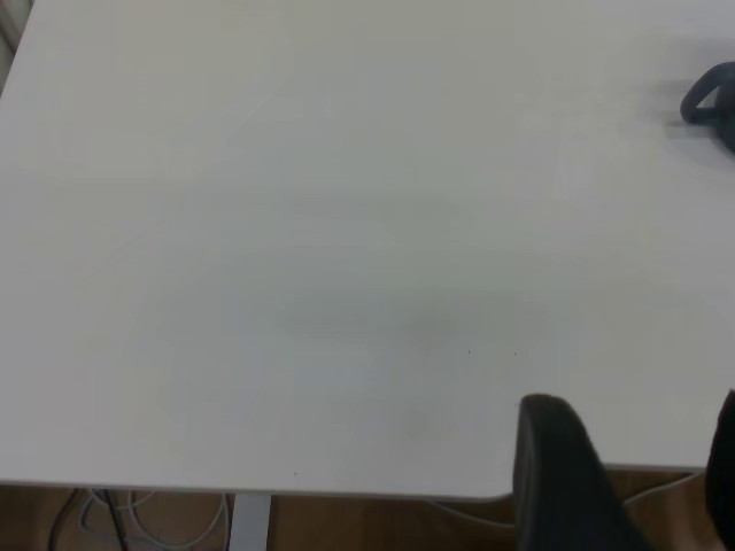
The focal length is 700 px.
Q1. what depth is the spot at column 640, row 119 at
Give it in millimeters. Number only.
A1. 578

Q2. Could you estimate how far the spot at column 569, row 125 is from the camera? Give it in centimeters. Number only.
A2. 57.5

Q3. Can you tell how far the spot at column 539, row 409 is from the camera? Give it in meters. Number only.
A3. 0.116

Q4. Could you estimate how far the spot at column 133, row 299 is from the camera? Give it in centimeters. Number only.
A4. 50.0

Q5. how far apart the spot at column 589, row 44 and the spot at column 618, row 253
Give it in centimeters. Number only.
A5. 20.7

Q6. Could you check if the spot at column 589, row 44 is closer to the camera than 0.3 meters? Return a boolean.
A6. False

